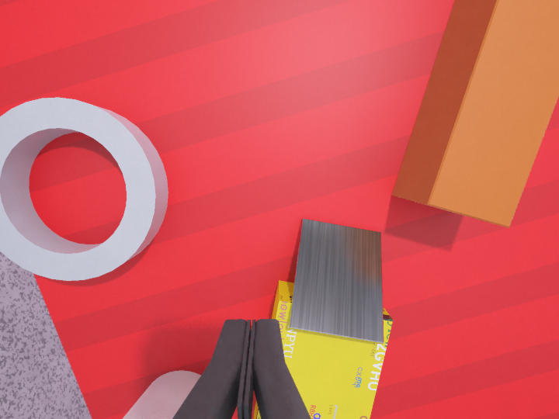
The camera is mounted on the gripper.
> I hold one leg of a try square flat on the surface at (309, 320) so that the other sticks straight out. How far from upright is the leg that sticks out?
39°
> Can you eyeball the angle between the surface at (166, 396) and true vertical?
7°
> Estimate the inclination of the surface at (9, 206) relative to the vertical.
0°
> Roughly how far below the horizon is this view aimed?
82°
